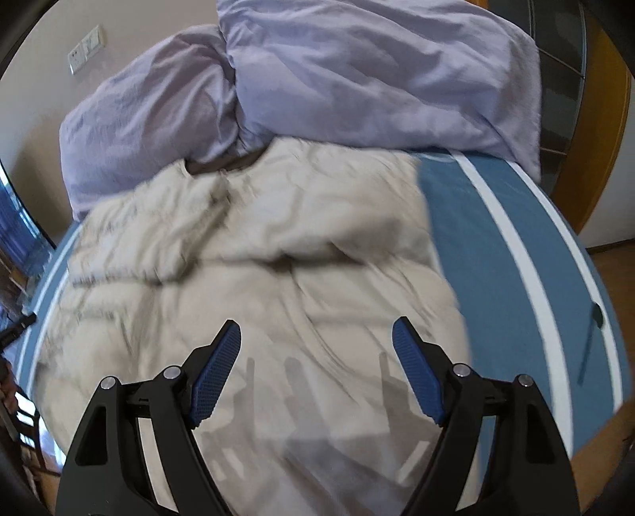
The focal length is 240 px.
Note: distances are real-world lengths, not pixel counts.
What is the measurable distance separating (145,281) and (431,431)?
0.919 feet

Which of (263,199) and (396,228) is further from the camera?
(263,199)

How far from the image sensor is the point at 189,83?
1.092 feet

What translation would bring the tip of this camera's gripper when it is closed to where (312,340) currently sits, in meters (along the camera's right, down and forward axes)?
(-0.004, 0.017, 0.024)

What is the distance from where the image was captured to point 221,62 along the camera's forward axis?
1.101ft

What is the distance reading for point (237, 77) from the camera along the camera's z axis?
318mm

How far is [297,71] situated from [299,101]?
0.172 feet

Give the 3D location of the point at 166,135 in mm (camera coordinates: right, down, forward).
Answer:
(-288, -234, 361)

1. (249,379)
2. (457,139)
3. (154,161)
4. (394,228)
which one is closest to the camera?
(249,379)

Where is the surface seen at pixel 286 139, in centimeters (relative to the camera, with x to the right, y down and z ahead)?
(-5.2, -19.8, 37.5)

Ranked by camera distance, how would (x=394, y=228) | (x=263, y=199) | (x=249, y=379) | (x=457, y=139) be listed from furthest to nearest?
(x=457, y=139) → (x=263, y=199) → (x=394, y=228) → (x=249, y=379)

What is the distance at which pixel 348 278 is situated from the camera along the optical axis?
18.8 cm

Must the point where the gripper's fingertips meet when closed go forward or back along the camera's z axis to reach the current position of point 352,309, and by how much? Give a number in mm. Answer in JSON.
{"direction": "forward", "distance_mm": 39}

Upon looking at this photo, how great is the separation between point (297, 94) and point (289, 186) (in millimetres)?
195

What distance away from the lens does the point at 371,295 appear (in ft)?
0.573

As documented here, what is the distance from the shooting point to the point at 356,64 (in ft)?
0.909

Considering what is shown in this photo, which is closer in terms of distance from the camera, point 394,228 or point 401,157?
point 394,228

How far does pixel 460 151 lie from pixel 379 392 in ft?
1.414

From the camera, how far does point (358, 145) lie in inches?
14.52

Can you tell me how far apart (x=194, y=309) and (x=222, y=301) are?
2.8cm

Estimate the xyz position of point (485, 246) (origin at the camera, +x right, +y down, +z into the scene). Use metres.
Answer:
(0.193, -0.013, 0.233)

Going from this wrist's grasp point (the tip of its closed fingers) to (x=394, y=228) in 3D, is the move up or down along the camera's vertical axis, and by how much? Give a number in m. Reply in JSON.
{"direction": "up", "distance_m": 0.060}

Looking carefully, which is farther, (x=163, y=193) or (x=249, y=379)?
(x=163, y=193)

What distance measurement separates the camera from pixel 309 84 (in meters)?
0.303

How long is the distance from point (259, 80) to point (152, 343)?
389mm

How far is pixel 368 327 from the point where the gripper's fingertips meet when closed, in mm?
46

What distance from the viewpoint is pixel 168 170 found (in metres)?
0.395
